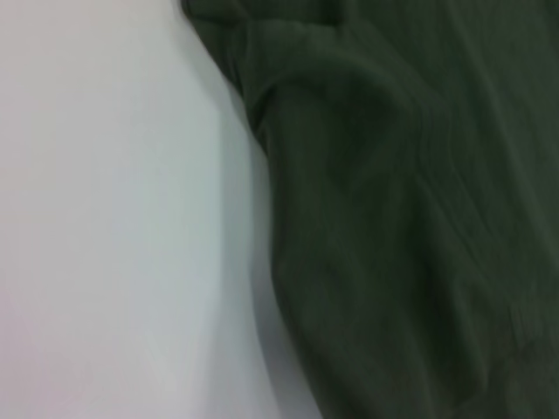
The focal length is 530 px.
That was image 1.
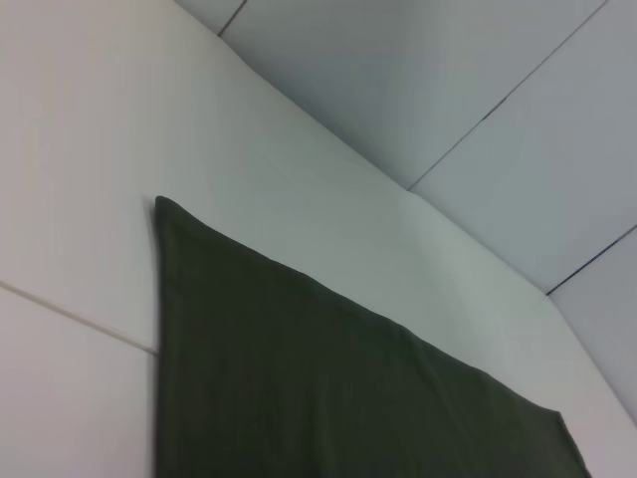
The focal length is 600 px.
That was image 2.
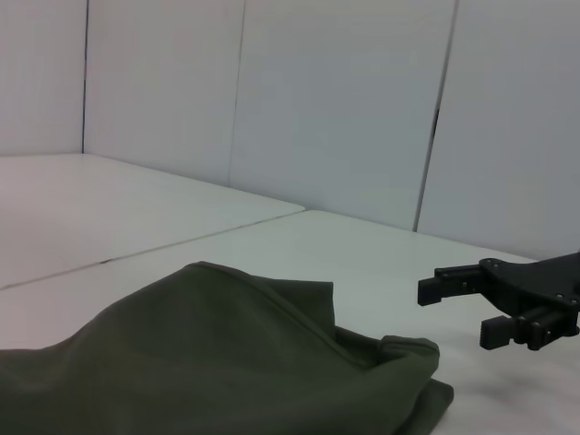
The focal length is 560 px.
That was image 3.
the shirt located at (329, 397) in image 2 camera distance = 38.2 cm.
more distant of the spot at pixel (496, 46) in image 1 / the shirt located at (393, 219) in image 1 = The spot at pixel (496, 46) in image 1.
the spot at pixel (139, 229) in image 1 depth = 19.7 cm.
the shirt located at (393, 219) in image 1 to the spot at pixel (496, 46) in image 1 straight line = 14.1 cm.
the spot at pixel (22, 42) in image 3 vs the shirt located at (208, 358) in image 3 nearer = The shirt located at (208, 358) in image 3.
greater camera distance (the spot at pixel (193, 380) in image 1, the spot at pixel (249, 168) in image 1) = The spot at pixel (249, 168) in image 1.
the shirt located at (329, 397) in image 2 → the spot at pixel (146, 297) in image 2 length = 13.2 cm.
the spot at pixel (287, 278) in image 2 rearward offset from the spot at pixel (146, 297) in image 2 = 12.0 cm.
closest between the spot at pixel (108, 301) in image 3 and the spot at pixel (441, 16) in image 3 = The spot at pixel (108, 301) in image 3.
